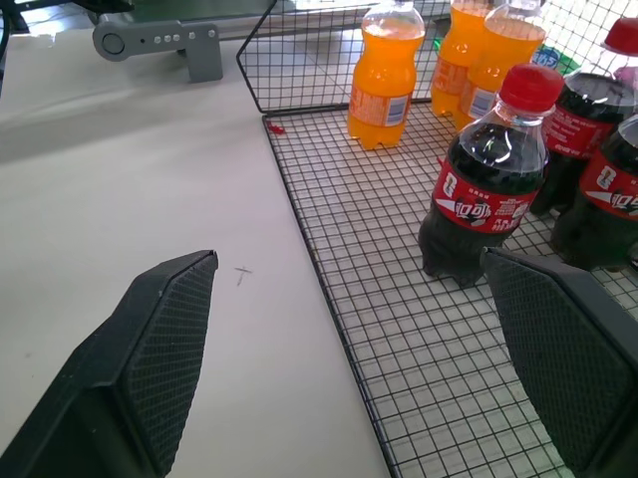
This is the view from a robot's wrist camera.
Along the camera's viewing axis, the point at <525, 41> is 36.6 cm out.
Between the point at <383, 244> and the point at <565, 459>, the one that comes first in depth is the point at <565, 459>.
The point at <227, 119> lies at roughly 45.5 cm from the camera.
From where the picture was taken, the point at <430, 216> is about 29.3 cm away.
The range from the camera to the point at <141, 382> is 6.1 cm.
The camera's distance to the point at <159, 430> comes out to 6.6 cm.
